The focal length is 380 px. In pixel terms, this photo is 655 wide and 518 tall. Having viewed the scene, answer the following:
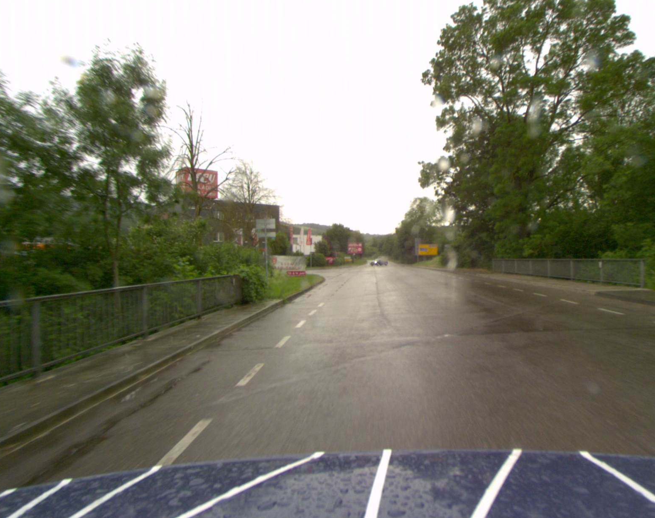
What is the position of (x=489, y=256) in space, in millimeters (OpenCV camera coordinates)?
(14840, -201, 32707)

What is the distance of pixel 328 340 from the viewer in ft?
25.7

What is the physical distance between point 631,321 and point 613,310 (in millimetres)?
1644

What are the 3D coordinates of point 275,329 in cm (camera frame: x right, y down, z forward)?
(-112, 169, 952)

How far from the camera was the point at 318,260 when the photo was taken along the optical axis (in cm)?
7153

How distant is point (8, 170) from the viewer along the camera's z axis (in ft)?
29.8

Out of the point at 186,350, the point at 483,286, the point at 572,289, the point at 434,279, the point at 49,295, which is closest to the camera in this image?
the point at 186,350

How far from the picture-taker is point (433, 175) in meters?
30.5

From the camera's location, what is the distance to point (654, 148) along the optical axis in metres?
16.6

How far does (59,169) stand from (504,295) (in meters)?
14.6

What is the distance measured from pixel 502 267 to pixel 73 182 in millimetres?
23350

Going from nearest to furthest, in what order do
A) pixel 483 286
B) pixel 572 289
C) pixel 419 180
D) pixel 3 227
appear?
pixel 3 227, pixel 572 289, pixel 483 286, pixel 419 180

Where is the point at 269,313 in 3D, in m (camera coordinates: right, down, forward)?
(-1.62, 1.67, 12.21)

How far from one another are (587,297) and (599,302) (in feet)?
4.13

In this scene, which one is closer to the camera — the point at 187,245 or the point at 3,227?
the point at 3,227

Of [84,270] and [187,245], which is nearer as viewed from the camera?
[84,270]

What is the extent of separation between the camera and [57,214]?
1120 centimetres

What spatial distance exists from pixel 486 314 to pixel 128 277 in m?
11.0

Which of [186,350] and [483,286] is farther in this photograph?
[483,286]

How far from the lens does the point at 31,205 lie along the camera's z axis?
9.93 meters

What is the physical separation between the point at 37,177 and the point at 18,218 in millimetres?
1354

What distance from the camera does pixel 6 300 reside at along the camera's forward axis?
423 inches

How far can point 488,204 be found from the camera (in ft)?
96.3
